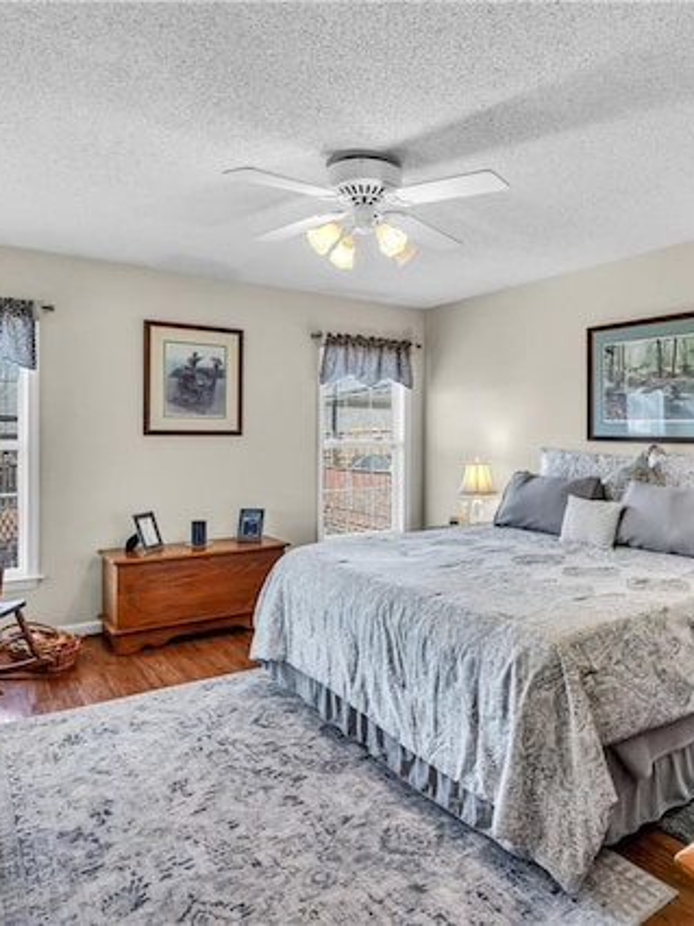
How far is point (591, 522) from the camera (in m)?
3.471
